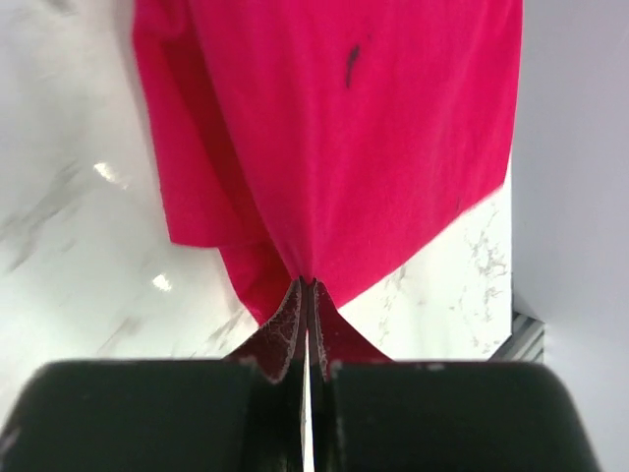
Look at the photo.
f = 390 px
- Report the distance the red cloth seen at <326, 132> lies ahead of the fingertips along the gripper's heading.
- Still 3.0 in.
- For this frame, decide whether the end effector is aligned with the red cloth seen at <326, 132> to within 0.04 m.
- yes
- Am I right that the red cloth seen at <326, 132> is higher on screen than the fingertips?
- Yes.
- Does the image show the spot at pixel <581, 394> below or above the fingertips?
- In the image, the spot at pixel <581, 394> is below the fingertips.
